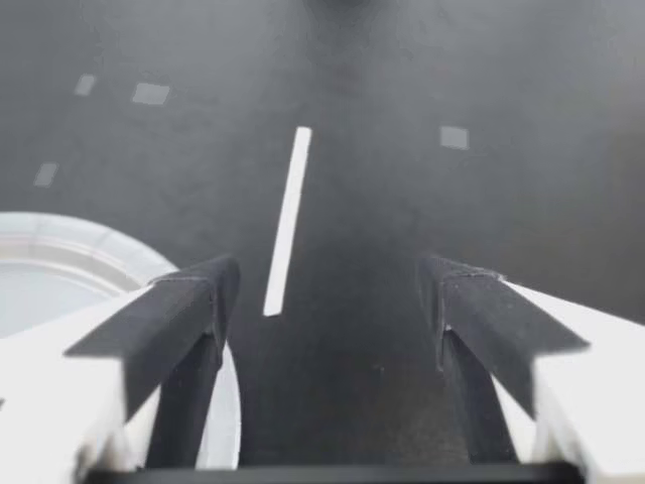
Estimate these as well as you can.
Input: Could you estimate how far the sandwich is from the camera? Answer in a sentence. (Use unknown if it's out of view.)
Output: unknown
Input: distance from camera to the white tape strip? Tell me briefly. (Use unknown if it's out of view.)
Output: 15.2 inches or so.
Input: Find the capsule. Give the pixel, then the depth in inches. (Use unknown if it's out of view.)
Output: unknown
